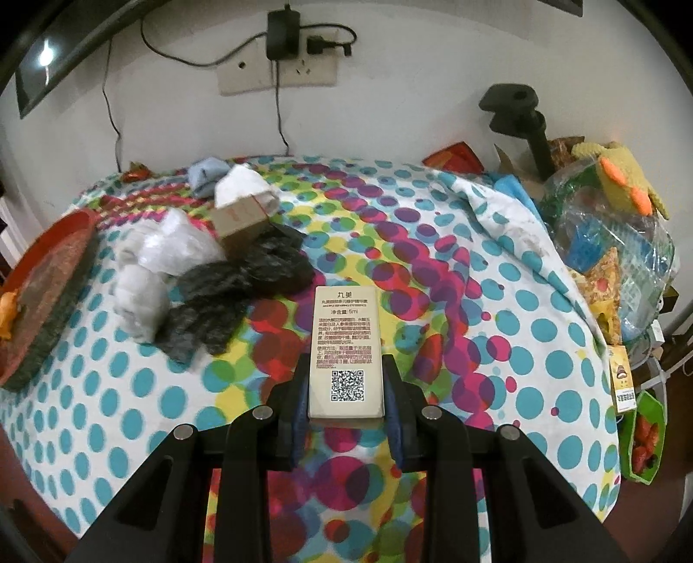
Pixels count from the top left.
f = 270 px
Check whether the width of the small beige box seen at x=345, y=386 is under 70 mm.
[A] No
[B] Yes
B
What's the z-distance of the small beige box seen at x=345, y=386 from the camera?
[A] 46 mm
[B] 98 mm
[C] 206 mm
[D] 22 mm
B
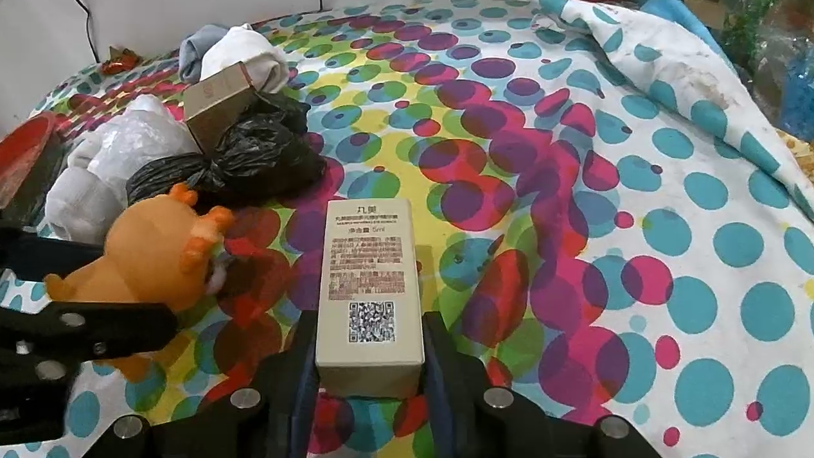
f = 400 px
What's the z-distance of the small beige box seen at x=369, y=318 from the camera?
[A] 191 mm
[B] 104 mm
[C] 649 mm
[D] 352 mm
B
